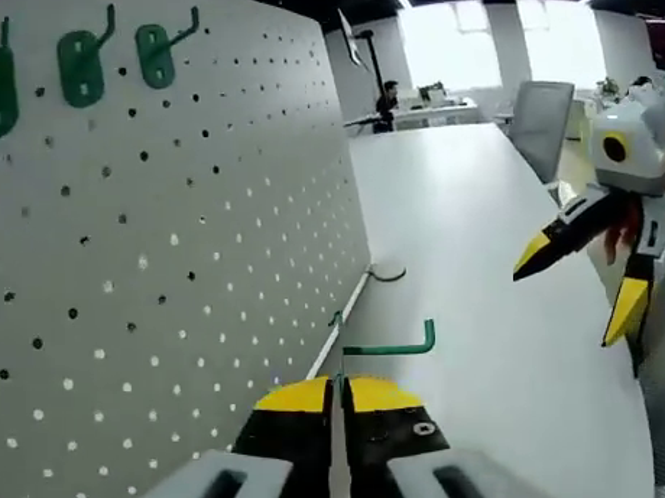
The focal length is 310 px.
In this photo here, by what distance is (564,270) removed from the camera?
34.4 centimetres

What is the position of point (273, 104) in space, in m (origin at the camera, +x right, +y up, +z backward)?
(-0.052, 0.128, -0.248)

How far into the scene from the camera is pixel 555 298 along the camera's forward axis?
0.31m

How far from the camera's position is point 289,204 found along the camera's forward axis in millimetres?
277

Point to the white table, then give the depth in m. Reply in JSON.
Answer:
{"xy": [473, 215], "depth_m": 0.560}

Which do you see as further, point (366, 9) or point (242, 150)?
point (366, 9)

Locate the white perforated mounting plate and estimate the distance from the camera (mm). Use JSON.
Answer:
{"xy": [155, 244], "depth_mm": 152}

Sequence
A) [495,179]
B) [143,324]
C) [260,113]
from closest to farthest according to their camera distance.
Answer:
1. [143,324]
2. [260,113]
3. [495,179]

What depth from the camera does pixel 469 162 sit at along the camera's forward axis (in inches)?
35.21

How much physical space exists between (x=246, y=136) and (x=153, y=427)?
21.5 cm

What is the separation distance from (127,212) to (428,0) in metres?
6.05

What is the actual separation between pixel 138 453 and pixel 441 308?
0.35 m

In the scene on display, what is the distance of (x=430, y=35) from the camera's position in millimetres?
4237

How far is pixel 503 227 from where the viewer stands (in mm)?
490

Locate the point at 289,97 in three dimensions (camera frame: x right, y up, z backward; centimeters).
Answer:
(-4.2, 14.7, -27.0)

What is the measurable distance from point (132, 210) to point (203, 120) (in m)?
0.08

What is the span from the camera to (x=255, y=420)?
2.95 inches

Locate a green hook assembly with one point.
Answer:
(393, 348)

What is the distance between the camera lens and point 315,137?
32.1 cm

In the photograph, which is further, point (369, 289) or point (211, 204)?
point (369, 289)
